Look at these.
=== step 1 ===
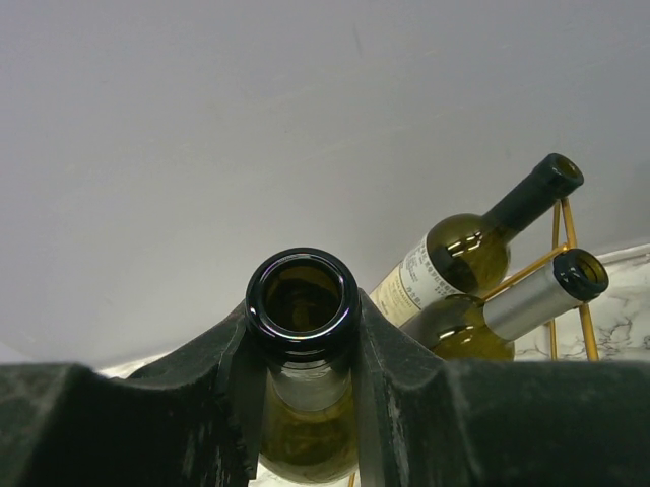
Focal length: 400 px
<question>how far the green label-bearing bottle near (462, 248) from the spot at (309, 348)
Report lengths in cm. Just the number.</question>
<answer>24.5</answer>
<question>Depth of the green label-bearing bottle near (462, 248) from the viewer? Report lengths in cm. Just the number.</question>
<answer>32.3</answer>
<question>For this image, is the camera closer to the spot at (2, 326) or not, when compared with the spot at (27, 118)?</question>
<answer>nope</answer>
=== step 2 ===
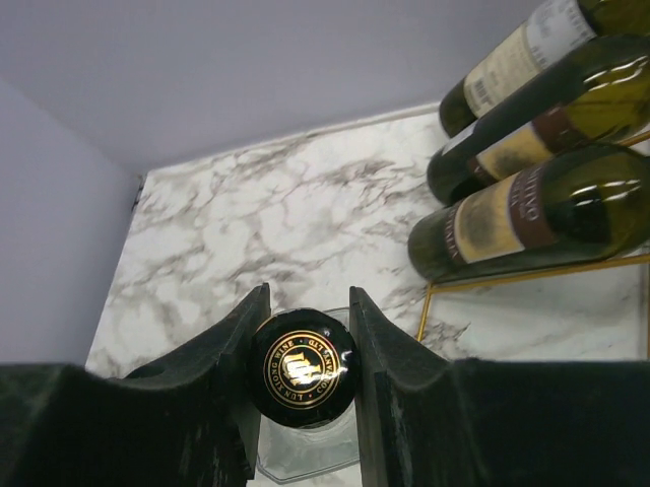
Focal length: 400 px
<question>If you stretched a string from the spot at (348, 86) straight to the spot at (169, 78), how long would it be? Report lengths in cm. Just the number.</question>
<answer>24.0</answer>
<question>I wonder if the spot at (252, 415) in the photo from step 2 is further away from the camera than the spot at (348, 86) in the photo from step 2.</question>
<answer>nope</answer>
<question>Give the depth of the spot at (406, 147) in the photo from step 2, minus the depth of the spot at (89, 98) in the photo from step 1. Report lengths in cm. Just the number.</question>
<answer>14.7</answer>
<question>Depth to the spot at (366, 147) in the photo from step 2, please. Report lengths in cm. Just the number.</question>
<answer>53.6</answer>
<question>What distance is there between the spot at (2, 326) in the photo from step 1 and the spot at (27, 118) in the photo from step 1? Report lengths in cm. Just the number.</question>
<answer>39.1</answer>
